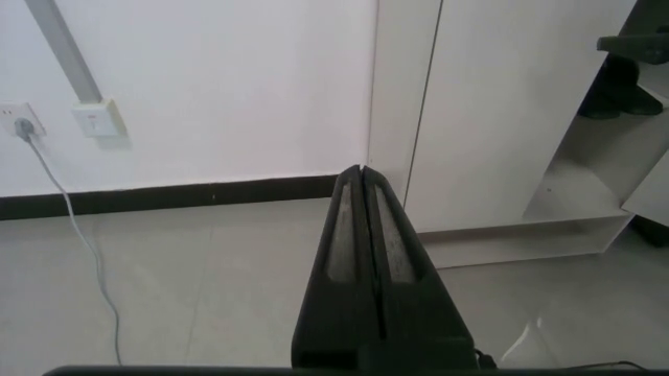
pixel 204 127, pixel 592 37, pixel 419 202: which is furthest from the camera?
pixel 204 127

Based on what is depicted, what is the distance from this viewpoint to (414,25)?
37.4cm

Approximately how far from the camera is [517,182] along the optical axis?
0.540 metres

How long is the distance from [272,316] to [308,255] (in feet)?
0.461

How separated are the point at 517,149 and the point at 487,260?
28.8 cm

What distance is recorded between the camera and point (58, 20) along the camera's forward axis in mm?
509

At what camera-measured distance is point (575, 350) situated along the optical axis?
58.4 centimetres

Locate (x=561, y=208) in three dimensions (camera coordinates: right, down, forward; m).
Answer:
(0.424, 0.031, 0.623)

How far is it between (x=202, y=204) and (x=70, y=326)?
0.314m

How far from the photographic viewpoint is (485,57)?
0.390m

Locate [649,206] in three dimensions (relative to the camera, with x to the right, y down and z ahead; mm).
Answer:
(552, 26, 583)

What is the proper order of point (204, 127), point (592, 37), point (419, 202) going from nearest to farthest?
point (592, 37) < point (419, 202) < point (204, 127)

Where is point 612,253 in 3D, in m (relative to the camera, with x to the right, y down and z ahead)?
(0.607, 0.134, 0.728)

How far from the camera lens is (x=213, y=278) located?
2.138ft

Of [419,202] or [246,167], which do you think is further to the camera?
[246,167]

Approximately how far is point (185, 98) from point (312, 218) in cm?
34.5

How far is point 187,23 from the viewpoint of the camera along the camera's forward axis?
54.1 centimetres

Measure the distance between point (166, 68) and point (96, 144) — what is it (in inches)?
8.47

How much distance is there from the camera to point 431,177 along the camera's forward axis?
19.72 inches

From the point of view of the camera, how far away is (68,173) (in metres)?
0.674

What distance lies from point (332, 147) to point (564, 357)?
22.28 inches

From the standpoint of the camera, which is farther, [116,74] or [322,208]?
[322,208]

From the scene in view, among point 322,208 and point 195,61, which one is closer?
point 195,61
